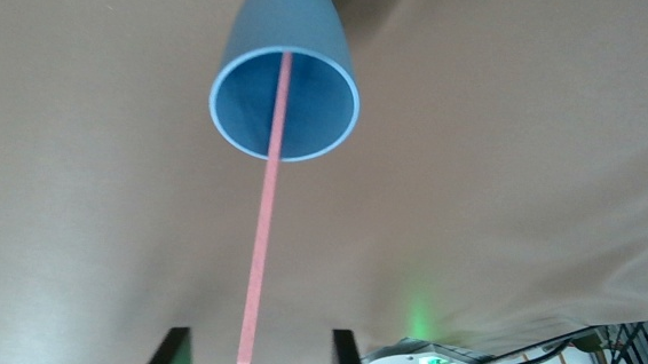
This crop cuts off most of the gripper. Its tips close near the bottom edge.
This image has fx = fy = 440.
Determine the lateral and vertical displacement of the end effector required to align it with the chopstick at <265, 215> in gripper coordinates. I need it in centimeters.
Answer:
0.4cm left, 3.7cm up.
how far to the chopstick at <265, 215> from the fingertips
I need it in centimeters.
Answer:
9.1cm.
